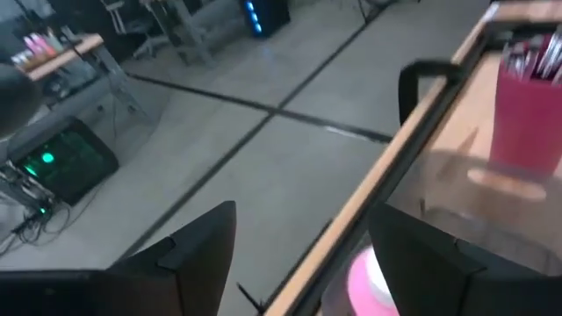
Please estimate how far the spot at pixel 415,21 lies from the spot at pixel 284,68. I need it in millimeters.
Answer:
Estimated: 1191 millimeters.
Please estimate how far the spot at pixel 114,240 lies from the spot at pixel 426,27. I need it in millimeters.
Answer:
Estimated: 2764 millimeters.
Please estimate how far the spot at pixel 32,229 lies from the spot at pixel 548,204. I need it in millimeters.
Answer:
Estimated: 2825 millimeters.
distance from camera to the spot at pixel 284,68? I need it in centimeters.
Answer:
It's roughly 260.3 centimeters from the lens.
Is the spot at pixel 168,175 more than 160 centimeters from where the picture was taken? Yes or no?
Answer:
yes
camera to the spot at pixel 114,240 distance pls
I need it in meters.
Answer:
Looks like 1.723 meters.
